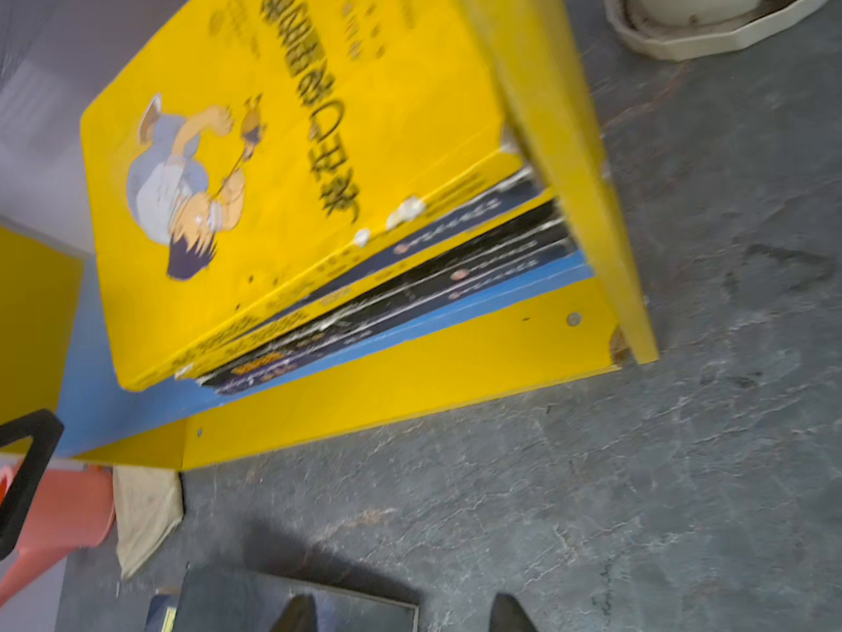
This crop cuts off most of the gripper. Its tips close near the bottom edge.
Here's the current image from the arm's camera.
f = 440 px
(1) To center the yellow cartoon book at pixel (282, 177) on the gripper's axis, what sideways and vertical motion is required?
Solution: Left: 1.7 in, up: 2.8 in
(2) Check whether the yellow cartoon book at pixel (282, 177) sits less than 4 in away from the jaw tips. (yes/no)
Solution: No
